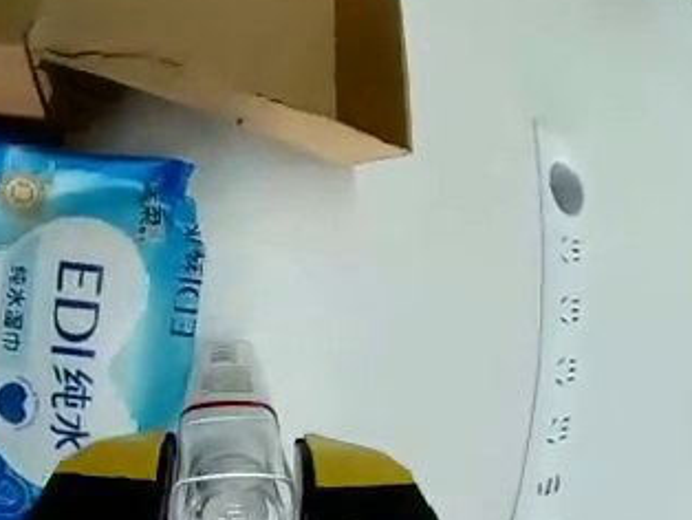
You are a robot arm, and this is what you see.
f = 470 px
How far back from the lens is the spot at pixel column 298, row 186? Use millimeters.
231
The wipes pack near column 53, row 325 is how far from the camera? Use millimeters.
146
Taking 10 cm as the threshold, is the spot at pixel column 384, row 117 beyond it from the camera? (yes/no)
Yes
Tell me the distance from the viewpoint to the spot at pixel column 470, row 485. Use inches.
10
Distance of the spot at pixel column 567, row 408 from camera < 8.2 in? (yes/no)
No
